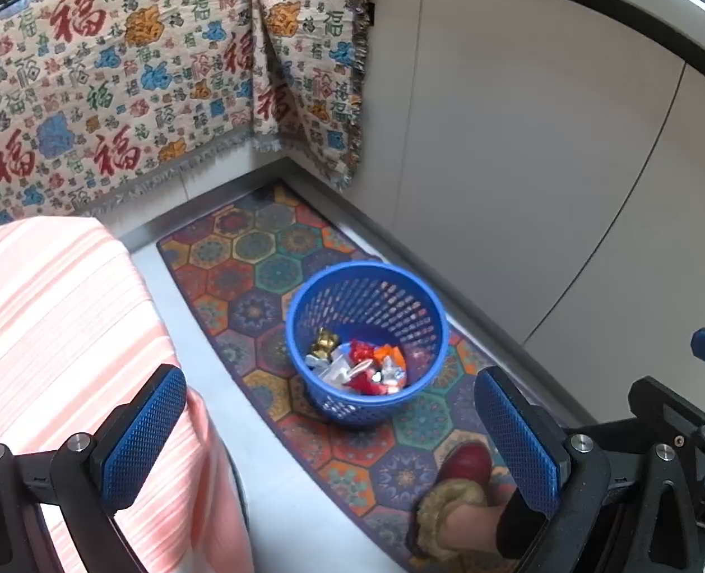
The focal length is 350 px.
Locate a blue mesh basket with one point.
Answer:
[360, 409]

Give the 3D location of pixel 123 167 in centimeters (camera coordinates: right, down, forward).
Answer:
(-52.5, -26.9, 63.8)

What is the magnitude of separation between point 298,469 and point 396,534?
22.6 cm

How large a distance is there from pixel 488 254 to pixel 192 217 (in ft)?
2.71

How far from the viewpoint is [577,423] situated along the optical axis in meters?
0.61

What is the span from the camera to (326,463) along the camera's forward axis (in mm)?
599

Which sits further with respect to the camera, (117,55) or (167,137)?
(167,137)

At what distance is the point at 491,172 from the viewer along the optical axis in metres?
0.54

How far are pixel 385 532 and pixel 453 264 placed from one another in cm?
56.1

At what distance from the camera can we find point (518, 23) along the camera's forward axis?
34.2 cm

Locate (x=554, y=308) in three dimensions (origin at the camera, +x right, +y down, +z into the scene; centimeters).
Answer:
(37.0, 4.4, 55.9)

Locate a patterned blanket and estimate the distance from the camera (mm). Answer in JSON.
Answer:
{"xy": [79, 95], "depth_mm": 450}

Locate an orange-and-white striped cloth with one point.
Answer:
[23, 347]

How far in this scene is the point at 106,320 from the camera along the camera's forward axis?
0.24m

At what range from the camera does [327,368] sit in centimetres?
63.9

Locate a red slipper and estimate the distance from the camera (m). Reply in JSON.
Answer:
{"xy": [463, 465], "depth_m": 0.555}

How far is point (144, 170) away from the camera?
689 millimetres

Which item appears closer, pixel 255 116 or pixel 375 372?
pixel 375 372

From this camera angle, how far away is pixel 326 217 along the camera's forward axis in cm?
103.4

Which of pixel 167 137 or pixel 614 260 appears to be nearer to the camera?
pixel 614 260

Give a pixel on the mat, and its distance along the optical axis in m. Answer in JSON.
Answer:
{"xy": [247, 257], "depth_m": 0.917}

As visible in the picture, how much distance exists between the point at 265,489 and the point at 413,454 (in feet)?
0.96
